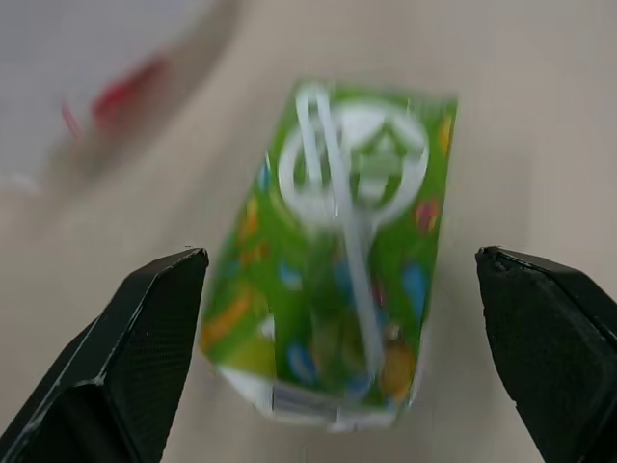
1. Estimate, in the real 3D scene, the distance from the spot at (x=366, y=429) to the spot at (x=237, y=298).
~2.1 inches.
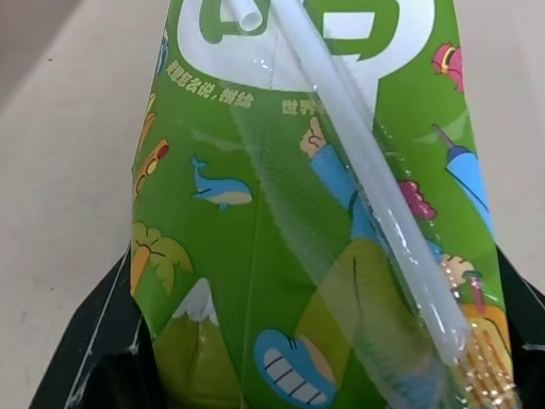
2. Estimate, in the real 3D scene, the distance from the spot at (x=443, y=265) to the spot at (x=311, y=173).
~0.9 inches.
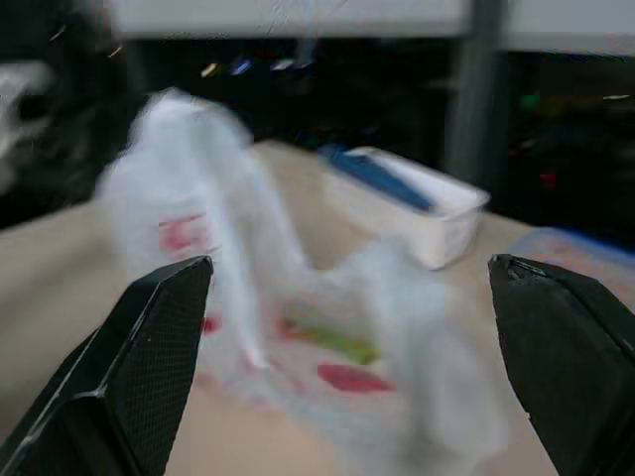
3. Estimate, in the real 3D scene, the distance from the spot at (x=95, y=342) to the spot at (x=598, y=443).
~3.3 inches.
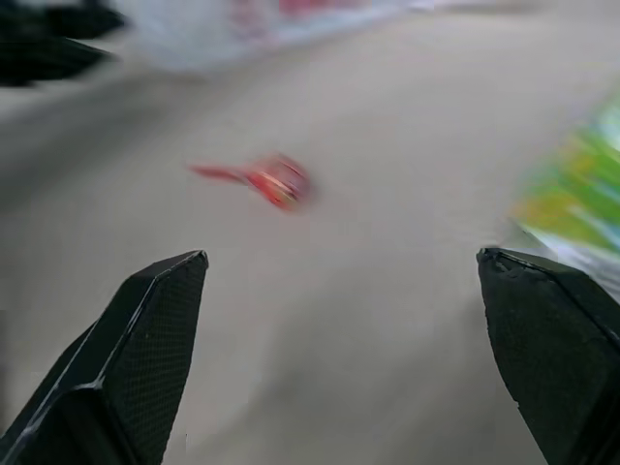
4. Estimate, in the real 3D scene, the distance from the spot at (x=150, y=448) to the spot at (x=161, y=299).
~1.0 inches.
